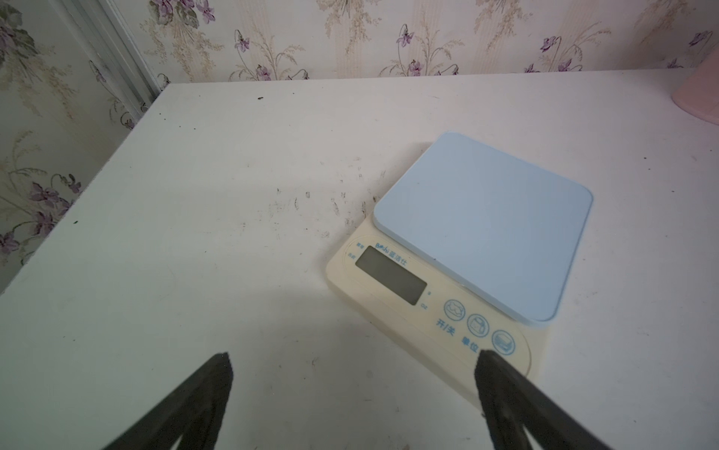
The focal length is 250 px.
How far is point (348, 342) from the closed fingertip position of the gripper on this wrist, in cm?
7.4

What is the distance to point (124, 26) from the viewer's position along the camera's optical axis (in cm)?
34.1

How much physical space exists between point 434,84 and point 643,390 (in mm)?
351

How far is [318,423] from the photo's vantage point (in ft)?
0.46

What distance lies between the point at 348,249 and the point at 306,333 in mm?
60

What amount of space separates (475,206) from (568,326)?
9.3 centimetres

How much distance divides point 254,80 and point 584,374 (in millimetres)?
485

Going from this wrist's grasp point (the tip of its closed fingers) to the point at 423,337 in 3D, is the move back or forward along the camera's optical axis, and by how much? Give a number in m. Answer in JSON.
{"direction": "forward", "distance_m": 0.051}

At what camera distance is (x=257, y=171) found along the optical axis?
262mm

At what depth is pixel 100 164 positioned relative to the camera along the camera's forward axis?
336 mm

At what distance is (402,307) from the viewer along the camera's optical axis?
15.7 centimetres

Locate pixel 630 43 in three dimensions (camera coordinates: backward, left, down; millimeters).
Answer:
(-381, -417, -252)

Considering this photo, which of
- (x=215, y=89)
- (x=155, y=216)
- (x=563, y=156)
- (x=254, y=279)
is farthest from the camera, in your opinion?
(x=215, y=89)

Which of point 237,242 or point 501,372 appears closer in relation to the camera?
point 501,372

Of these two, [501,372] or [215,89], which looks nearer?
[501,372]

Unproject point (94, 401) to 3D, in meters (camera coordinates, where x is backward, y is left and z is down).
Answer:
(-0.149, 0.155, 0.100)

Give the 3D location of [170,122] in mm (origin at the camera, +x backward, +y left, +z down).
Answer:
(-319, 233, -118)

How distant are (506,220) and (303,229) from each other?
156 mm

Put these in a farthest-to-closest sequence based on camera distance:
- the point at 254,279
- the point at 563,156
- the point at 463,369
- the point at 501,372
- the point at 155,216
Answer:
the point at 563,156 → the point at 155,216 → the point at 254,279 → the point at 463,369 → the point at 501,372

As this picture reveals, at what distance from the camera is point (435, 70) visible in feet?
1.30

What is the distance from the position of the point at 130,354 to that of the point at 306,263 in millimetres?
124

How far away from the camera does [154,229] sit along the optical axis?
222 mm

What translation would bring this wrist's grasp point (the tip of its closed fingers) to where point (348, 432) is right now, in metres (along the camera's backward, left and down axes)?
(-0.042, 0.004, 0.057)

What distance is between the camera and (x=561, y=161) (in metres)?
0.26

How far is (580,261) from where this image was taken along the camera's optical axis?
19.3 centimetres

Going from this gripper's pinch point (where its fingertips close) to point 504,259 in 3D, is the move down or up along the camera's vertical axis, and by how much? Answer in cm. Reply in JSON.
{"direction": "up", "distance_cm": 2.8}

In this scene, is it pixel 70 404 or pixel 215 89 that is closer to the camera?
pixel 70 404
